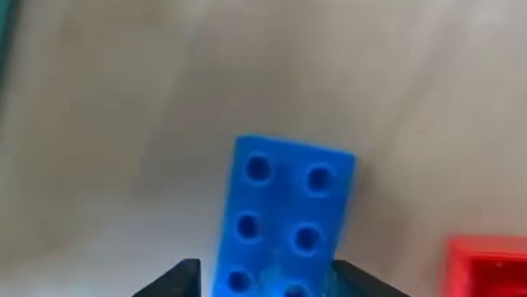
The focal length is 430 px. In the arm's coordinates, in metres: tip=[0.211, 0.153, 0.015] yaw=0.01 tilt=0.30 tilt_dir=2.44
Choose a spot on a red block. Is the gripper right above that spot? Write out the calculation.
Red block: pixel (525, 281)
Where the gripper would land: (273, 276)
Gap right in the image: about 0.064 m
Gap up in the image: about -0.001 m
Image right, in the arm's axes = (cos(yaw), sin(yaw)) = (cos(0.01), sin(0.01)) = (1.000, 0.010)
Image up, in the arm's axes = (-sin(yaw), cos(yaw)) = (-0.010, 1.000)
Move = gap right * image right + gap up * image up = 0.064 * (1.000, 0.010) + (-0.001) * (-0.010, 1.000) = (0.064, 0.000) m
Goal = tip + move = (0.211, 0.153) + (0.064, 0.000) = (0.275, 0.153) m
Length of the move = sqrt(0.064^2 + 0.000^2) = 0.064 m
Lined up (within 0.02 m)? 0.064 >= 0.02, so no
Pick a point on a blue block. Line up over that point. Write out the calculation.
Blue block: pixel (291, 177)
Where the gripper would land: (273, 276)
Gap right in the image: about 0.004 m
Gap up in the image: about 0.026 m
Image right, in the arm's axes = (cos(yaw), sin(yaw)) = (cos(0.01), sin(0.01)) = (1.000, 0.010)
Image up, in the arm's axes = (-sin(yaw), cos(yaw)) = (-0.010, 1.000)
Move = gap right * image right + gap up * image up = 0.004 * (1.000, 0.010) + 0.026 * (-0.010, 1.000) = (0.004, 0.026) m
Goal = tip + move = (0.211, 0.153) + (0.004, 0.026) = (0.215, 0.179) m
Length of the move = sqrt(0.004^2 + 0.026^2) = 0.026 m
Lined up before moving (within 0.02 m)? 0.026 >= 0.02, so no
